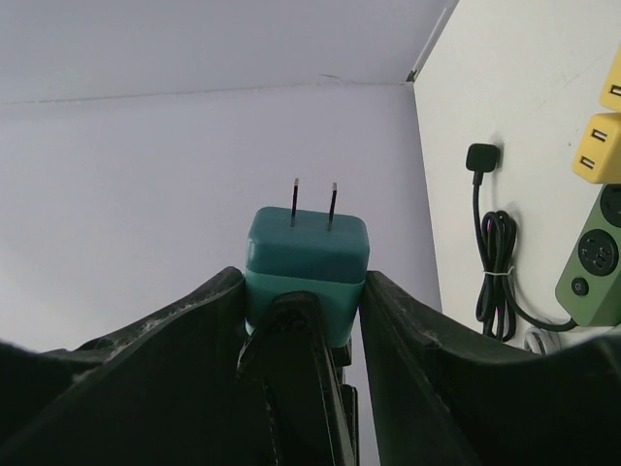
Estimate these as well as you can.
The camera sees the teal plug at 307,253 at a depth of 12.4 centimetres.
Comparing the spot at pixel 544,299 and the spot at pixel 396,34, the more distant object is the spot at pixel 396,34.
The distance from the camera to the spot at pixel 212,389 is 10.1 centimetres.
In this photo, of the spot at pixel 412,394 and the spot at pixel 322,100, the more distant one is the spot at pixel 322,100.
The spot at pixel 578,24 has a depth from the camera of 33.7 centimetres.
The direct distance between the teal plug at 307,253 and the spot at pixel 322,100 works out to 75.6 centimetres.
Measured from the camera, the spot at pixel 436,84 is 66.2 centimetres away.
